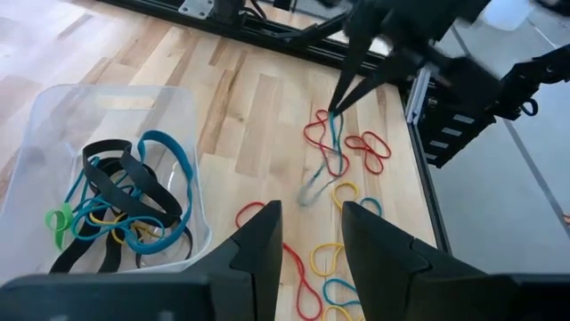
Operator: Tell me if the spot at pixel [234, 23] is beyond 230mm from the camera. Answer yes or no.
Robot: Yes
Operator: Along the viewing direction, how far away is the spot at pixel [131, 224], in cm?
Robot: 26.8
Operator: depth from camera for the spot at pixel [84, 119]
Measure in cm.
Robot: 35.3
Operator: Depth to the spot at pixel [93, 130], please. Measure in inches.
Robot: 13.6
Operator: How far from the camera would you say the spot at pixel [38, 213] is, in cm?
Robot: 27.4
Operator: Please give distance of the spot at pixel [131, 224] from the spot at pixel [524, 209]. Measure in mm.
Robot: 2111
